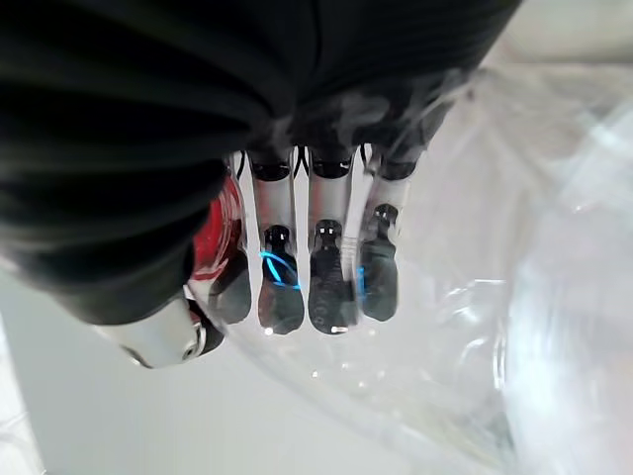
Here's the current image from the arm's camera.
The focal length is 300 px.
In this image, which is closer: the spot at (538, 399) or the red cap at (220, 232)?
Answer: the red cap at (220, 232)
